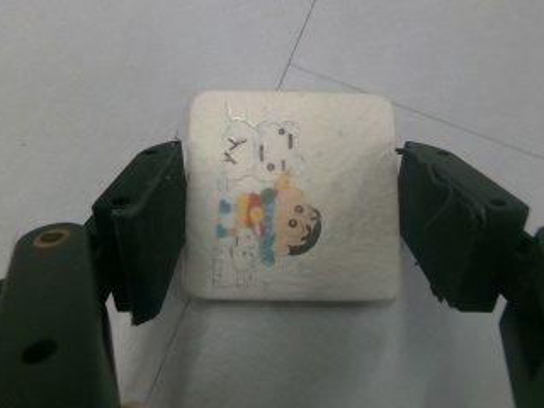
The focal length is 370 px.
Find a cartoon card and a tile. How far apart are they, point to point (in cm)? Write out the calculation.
Cartoon card: at (293, 221), depth ≈ 8.7 cm
Tile: at (495, 65), depth ≈ 11.0 cm
Offset in the image plane ≈ 7.8 cm
Depth offset = 11.0 − 8.7 = 2.3 cm
Distance = √(offset in the image plane² + depth offset²) = √(7.8² + 2.3²) = 8.1 cm
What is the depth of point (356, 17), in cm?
11.3
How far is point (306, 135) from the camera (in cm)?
9.1
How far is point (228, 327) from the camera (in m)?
0.10
